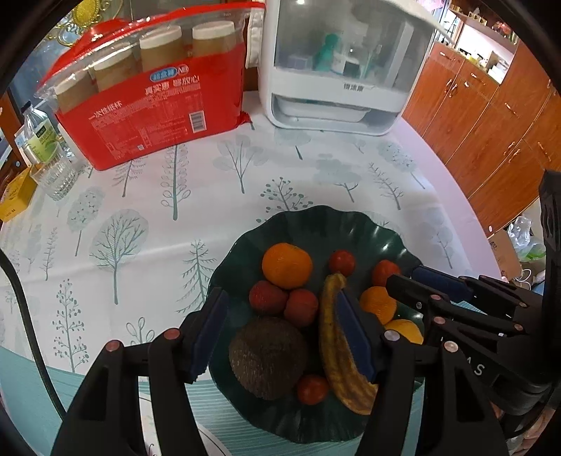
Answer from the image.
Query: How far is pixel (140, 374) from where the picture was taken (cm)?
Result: 6.2 centimetres
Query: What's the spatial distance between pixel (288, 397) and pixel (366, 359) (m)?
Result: 0.130 metres
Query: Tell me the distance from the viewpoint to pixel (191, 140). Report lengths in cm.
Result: 30.7 centimetres
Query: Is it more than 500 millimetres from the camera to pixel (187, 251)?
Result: no
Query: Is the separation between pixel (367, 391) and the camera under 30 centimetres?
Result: yes
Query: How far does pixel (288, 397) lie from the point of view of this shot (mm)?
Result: 154 millimetres
